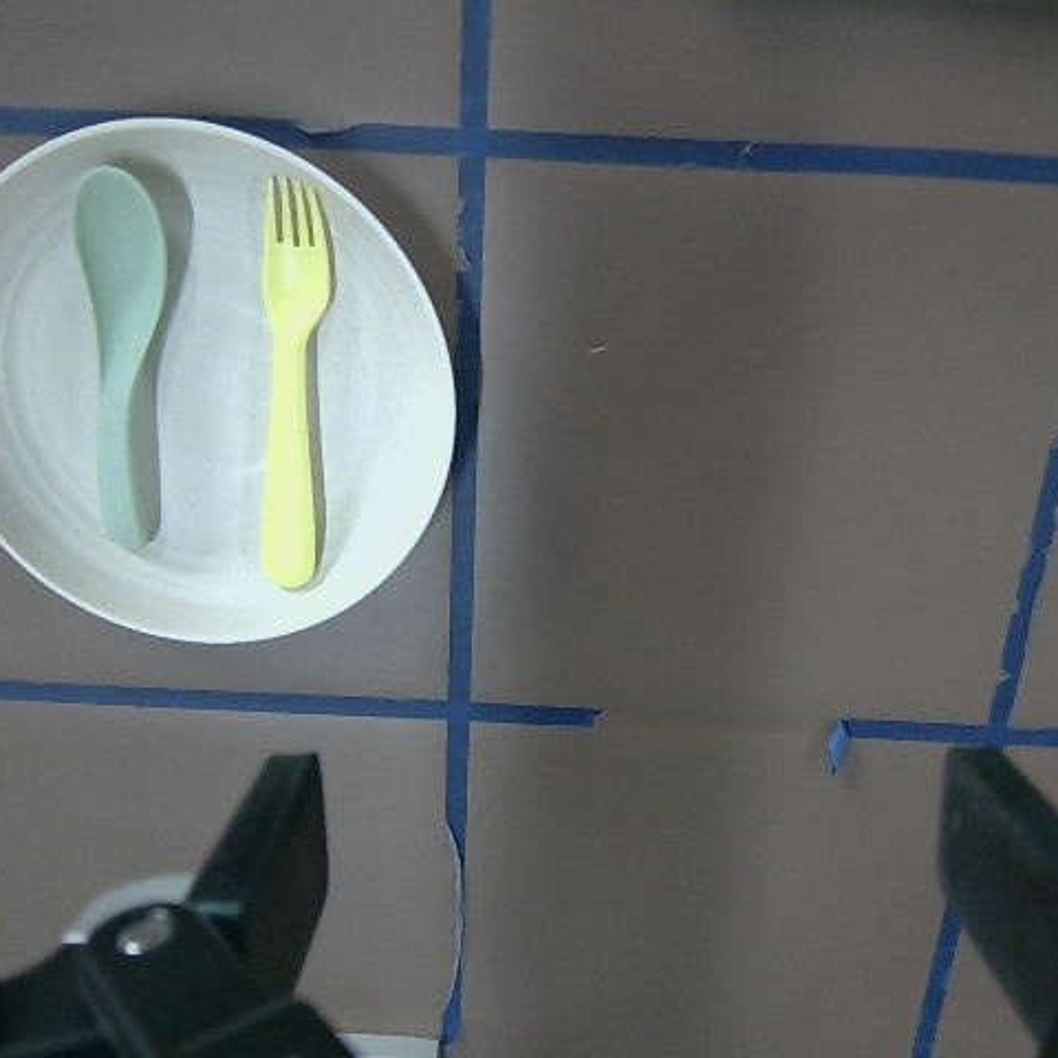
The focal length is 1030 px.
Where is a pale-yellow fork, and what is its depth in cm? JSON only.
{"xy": [292, 408], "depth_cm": 40.2}
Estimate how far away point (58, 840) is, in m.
0.485
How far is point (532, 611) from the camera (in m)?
0.441
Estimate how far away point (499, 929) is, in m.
0.499
